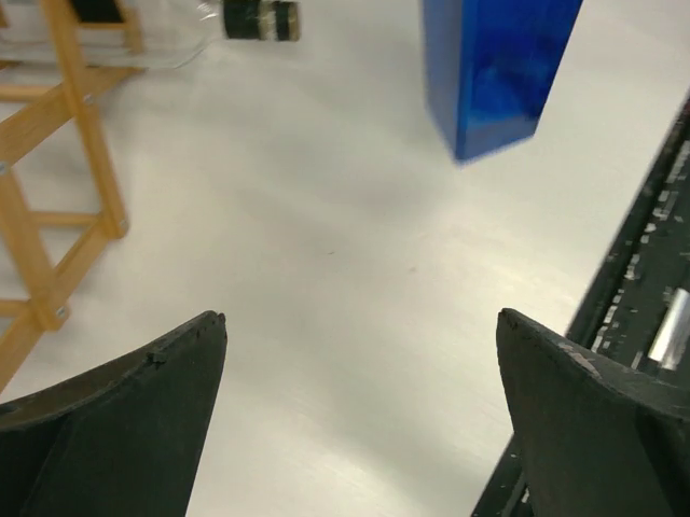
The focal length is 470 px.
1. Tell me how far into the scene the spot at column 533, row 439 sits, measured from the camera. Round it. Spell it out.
five inches
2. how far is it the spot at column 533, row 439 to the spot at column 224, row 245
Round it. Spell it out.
thirteen inches
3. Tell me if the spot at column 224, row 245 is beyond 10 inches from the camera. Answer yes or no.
yes
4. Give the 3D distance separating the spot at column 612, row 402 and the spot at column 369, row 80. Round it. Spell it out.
sixteen inches
